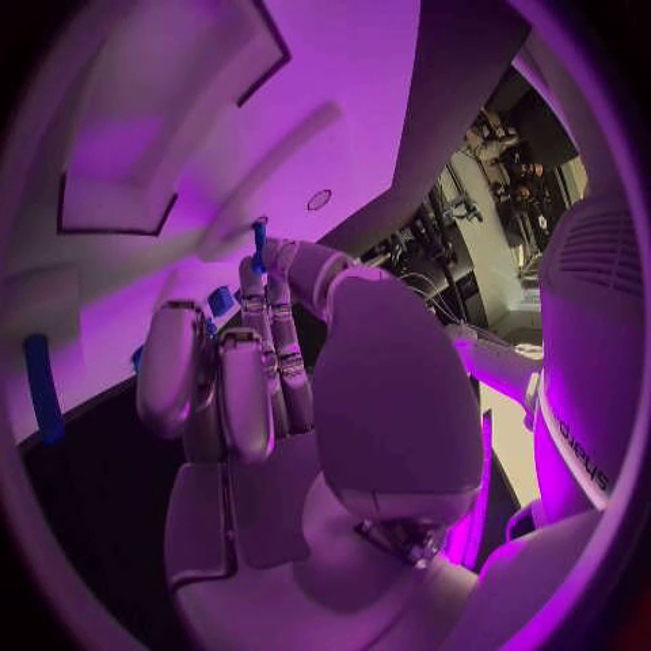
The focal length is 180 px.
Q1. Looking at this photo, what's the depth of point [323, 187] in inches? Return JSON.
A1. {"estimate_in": 5}

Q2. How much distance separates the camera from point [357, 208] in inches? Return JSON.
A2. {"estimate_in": 8}

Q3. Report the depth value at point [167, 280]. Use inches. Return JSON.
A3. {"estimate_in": 4}

